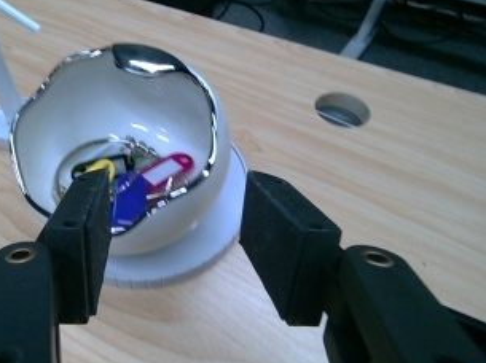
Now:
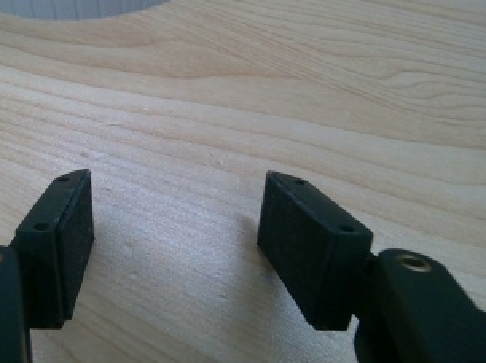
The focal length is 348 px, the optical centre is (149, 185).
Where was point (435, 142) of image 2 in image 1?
out of view
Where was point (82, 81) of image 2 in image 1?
[129, 351]
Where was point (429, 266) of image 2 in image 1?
on the gripper
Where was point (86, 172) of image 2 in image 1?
on the gripper
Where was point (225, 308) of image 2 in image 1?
out of view
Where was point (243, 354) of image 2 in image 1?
out of view
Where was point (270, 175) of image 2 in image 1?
on the gripper
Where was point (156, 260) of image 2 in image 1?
out of view
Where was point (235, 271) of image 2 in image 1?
out of view
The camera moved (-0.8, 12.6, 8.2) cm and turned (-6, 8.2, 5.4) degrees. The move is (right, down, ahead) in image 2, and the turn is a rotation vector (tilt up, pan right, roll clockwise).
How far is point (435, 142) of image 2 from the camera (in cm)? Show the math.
In image 1: out of view, so can't triangulate
Depth ~ 12.8 cm
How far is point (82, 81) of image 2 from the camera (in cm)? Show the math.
In image 1: (129, 351)
Lens distortion: small
Corrected for the turn = (129, 351) rotated by (6, -8.2, -5.4) degrees = (94, 314)
Disparity in y = 314 - 81 = 233 px
Pixels from centre = 314 - 185 = 129 px
Depth = (focal length * move down - pixels from centre * move ahead) / disparity = (348 * 12.6 - 129 * 8.2) / 233 = (4384.8 - 1057.8) / 233 = 3327 / 233 = 14.3 cm
